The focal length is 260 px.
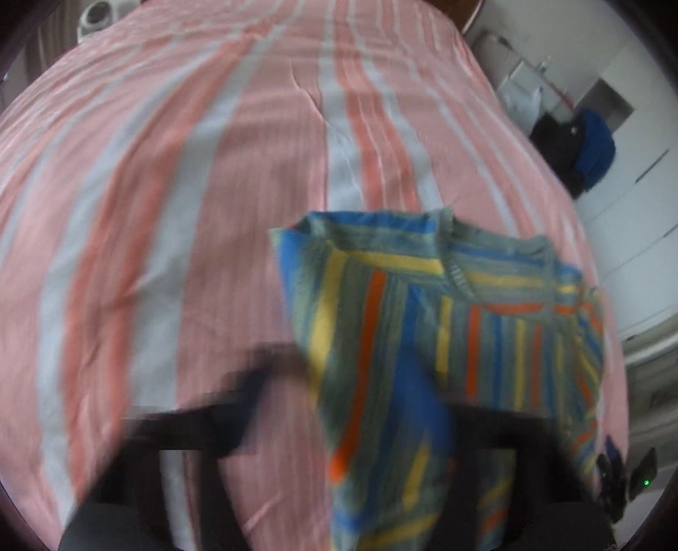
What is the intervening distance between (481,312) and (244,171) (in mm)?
180

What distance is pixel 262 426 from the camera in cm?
9.8

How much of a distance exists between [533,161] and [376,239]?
431mm

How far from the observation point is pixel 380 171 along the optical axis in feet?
0.623

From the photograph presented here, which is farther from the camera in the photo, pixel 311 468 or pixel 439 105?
pixel 439 105

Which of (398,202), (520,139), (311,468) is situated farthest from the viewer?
(520,139)

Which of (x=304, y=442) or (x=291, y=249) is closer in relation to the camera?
(x=304, y=442)

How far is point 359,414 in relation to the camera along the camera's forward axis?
0.107 m

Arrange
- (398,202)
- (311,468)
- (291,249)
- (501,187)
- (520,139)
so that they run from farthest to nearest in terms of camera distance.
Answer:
(520,139)
(501,187)
(398,202)
(291,249)
(311,468)

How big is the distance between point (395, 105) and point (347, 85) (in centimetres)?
6.2

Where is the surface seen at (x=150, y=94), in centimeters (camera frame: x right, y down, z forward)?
(-17.5, -17.4, 15.5)

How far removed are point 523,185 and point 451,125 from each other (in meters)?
0.133

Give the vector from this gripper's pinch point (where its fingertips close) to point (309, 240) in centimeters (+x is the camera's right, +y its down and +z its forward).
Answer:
(-1.3, -5.4, 0.8)

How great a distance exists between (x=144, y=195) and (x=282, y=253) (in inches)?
3.74

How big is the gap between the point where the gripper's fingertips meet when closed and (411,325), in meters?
0.042

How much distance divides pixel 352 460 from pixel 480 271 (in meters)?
0.154

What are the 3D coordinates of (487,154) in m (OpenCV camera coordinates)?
(0.210, -0.169, 0.285)

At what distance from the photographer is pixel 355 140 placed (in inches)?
7.80

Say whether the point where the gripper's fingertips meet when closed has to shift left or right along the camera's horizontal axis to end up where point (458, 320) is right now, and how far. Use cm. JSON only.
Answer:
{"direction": "right", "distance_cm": 7.8}

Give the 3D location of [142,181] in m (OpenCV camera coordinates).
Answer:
(-0.120, -0.060, 0.123)

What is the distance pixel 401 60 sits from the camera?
15.15 inches

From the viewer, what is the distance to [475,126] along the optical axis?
0.321 metres

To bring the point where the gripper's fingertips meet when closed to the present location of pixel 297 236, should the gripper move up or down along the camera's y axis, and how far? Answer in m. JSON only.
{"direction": "up", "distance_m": 0.057}

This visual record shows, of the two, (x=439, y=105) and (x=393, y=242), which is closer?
(x=393, y=242)

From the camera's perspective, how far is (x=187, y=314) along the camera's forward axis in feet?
0.347

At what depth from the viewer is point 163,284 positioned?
0.107 meters

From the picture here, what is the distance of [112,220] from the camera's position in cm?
10.8
